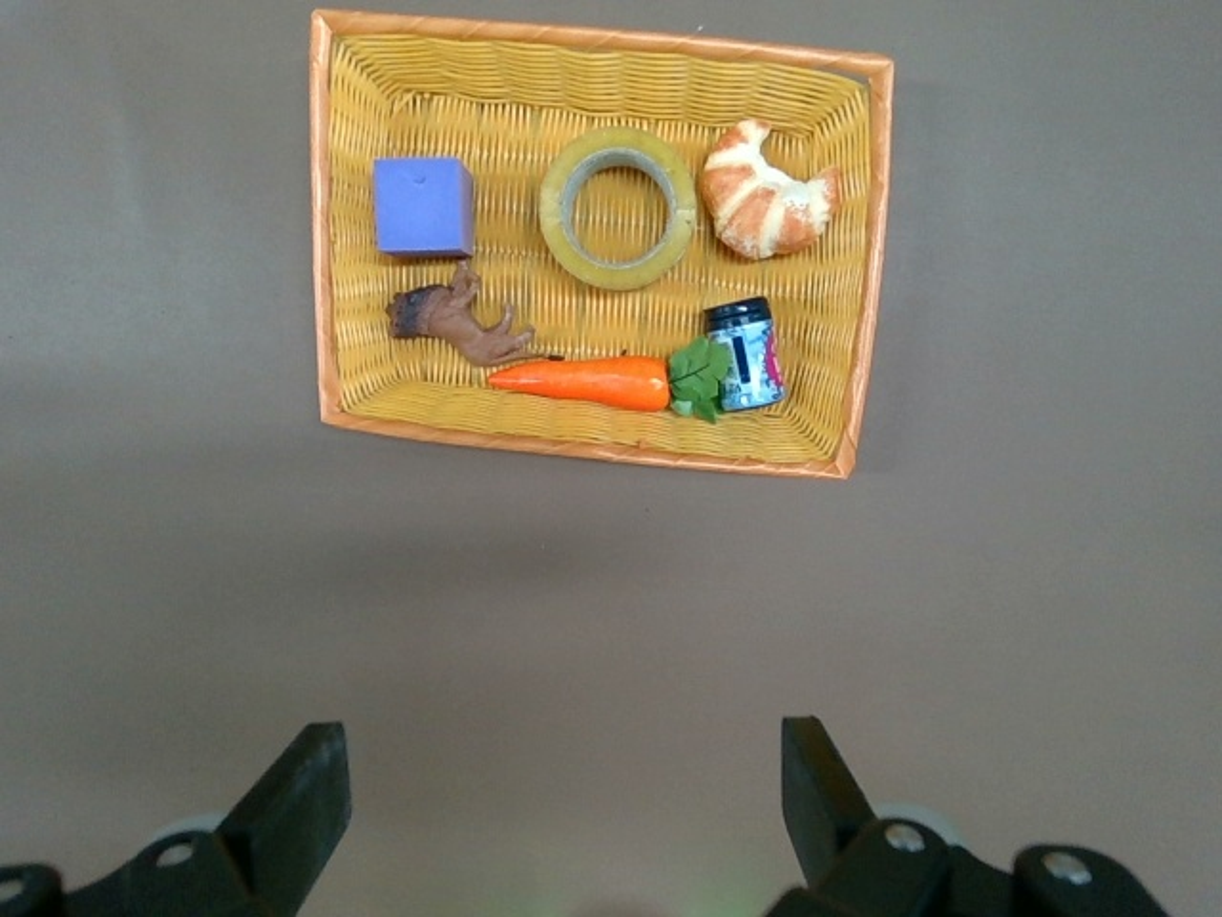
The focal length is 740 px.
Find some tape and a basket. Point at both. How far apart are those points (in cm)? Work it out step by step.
Tape: pixel (613, 148), depth ≈ 51.3 cm
Basket: pixel (485, 94), depth ≈ 54.4 cm
Offset in the image plane ≈ 10.9 cm
Depth offset = 54.4 − 51.3 = 3.1 cm
Distance = √(offset in the image plane² + depth offset²) = √(10.9² + 3.1²) = 11.3 cm
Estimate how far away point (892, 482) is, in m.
0.592
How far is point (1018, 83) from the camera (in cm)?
54.2
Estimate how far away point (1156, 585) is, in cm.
59.6
